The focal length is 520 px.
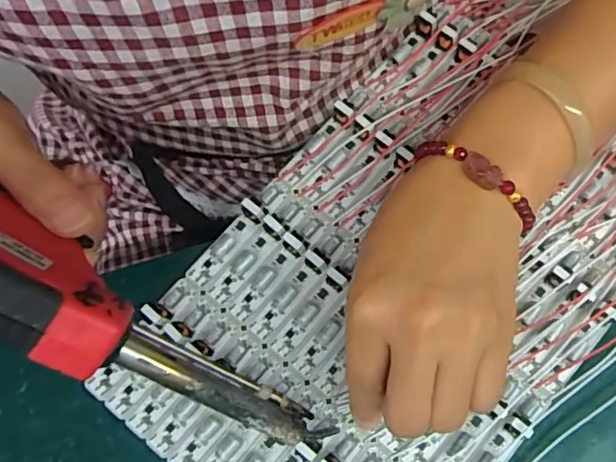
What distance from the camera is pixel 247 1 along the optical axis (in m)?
0.211

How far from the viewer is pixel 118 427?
0.921 ft

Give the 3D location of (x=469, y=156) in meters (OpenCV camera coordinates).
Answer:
(0.069, -0.031, 0.217)

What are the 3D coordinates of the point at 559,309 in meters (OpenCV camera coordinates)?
(0.135, 0.042, 0.262)

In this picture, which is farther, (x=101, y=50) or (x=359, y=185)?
(x=359, y=185)

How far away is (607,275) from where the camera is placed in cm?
26.4

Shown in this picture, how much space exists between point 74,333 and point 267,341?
0.351 feet

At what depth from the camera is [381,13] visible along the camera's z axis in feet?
0.767

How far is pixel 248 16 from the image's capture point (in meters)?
0.216

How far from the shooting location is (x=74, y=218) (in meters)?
0.233

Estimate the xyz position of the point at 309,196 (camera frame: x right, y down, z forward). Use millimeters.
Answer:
(3, -18, 304)

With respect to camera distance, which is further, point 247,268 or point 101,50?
point 247,268

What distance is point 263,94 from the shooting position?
289 mm

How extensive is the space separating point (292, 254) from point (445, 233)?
10.9cm

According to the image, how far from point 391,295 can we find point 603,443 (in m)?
0.155

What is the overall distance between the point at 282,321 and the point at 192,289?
2.05 inches

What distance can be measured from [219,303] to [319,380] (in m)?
0.069

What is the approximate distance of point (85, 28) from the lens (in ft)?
0.702

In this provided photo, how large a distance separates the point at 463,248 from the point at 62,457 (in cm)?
23.0

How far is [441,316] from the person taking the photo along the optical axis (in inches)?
7.34
